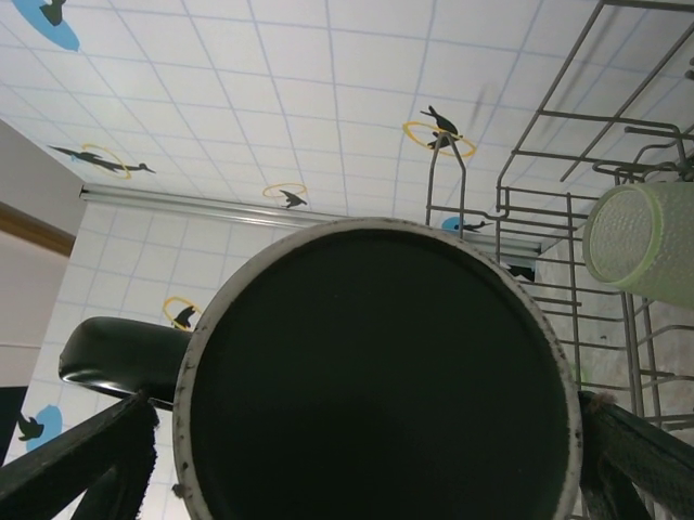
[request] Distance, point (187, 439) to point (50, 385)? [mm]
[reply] 958 millimeters
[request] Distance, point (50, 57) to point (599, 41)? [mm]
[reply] 602 millimeters
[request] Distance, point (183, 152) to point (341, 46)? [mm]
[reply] 383 millimeters
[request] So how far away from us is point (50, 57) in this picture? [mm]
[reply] 511 millimeters
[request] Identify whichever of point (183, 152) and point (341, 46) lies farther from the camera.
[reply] Point (183, 152)
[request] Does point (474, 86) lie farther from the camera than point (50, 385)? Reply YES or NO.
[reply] NO
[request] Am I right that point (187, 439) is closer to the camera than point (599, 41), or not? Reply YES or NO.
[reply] YES
